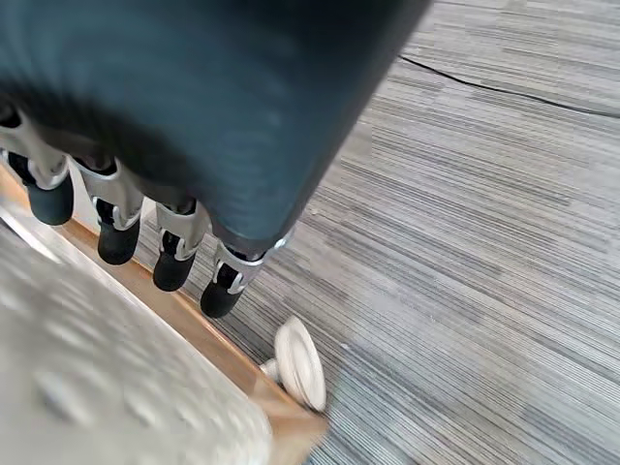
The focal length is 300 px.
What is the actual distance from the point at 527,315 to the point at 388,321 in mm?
241

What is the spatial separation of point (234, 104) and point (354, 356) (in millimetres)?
605

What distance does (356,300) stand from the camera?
631 mm

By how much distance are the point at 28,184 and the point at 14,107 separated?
57mm

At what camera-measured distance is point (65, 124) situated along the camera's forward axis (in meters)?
0.053

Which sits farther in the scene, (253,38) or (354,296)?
(354,296)

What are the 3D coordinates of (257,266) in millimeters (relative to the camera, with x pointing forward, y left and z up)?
(101, 13, -6)

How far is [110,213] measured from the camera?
125mm

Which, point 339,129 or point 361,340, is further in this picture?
point 361,340

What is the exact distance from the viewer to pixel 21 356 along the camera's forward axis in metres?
0.128

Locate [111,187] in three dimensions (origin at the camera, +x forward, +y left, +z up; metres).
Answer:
(0.107, 0.064, 0.021)

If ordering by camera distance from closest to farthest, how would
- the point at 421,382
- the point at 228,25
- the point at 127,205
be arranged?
the point at 228,25 < the point at 127,205 < the point at 421,382

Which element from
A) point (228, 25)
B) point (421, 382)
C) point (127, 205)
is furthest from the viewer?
point (421, 382)

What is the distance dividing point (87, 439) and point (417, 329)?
565mm

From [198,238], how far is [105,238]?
48 mm

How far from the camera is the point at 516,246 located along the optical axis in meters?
0.594

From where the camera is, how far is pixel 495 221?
24.46 inches

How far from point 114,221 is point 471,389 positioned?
60.8 centimetres

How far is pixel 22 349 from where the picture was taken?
13.0 centimetres

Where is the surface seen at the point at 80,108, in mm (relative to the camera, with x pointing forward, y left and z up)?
(51, 36, 23)

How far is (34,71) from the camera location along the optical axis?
48 millimetres

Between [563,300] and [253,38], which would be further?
[563,300]

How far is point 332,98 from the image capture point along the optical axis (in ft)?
0.155
